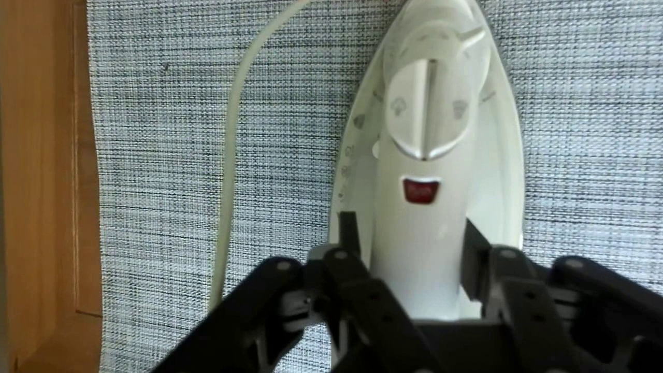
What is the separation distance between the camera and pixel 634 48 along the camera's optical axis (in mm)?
200

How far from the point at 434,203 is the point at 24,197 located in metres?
0.370

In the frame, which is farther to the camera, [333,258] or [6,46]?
[6,46]

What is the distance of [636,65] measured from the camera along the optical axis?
0.657 feet

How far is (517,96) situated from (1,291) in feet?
1.514

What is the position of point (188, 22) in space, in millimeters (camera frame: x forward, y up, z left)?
(275, 121, 106)

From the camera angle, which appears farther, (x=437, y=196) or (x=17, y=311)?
(x=17, y=311)

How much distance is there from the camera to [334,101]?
0.253 meters

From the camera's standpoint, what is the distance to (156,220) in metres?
0.303

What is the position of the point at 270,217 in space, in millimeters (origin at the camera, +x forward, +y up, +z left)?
(276, -21, 47)

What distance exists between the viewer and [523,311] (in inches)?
3.59

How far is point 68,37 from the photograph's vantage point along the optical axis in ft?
1.005

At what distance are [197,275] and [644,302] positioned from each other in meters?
0.277

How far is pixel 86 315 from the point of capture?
1.092 feet

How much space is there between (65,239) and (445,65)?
1.141 ft

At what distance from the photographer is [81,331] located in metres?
0.336

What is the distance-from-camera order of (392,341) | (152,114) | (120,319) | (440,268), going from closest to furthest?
(392,341) → (440,268) → (152,114) → (120,319)

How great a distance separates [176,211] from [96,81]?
121 millimetres

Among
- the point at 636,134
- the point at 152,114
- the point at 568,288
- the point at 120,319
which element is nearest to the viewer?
the point at 568,288

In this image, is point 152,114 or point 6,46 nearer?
point 152,114

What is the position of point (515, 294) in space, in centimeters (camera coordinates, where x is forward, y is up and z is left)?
(9.7, -2.7, -4.6)

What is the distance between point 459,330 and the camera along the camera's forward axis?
0.094 m

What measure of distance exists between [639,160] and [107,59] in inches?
14.29
